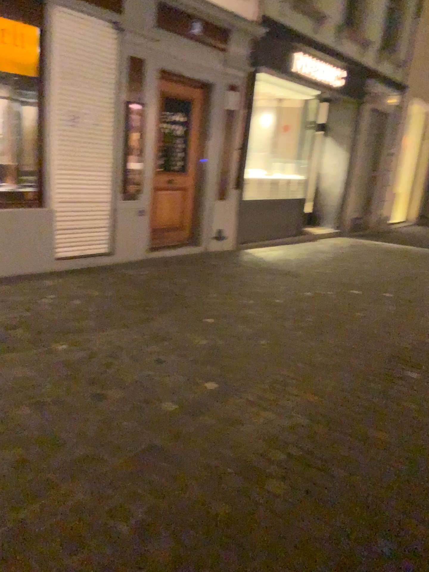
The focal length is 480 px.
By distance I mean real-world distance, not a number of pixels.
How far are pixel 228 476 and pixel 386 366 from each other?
1954 mm

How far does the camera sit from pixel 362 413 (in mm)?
2889

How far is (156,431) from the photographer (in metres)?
2.50

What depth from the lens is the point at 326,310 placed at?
16.3ft

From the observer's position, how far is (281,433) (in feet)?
8.50

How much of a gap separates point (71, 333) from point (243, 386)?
1.39 meters

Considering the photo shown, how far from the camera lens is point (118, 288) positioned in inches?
189

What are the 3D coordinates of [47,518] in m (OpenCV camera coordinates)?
(-0.65, 0.92, 1.84)

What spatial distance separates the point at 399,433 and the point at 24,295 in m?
3.24

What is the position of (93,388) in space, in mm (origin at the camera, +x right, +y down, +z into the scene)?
(-720, 656, 2859)

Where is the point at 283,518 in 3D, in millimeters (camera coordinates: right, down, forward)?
(286, 973, 1938)

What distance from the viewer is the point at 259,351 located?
12.2 ft

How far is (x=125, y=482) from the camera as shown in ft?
6.81

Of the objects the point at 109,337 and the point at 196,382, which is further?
the point at 109,337

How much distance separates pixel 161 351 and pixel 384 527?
6.51 ft

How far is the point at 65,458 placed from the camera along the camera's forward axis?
221 centimetres

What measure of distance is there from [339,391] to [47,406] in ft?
6.03

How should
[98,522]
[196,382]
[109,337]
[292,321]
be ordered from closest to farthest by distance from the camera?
[98,522] < [196,382] < [109,337] < [292,321]

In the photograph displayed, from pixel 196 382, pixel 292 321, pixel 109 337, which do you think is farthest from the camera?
pixel 292 321

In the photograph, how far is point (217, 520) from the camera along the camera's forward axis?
1893 millimetres

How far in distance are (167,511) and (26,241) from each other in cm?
358
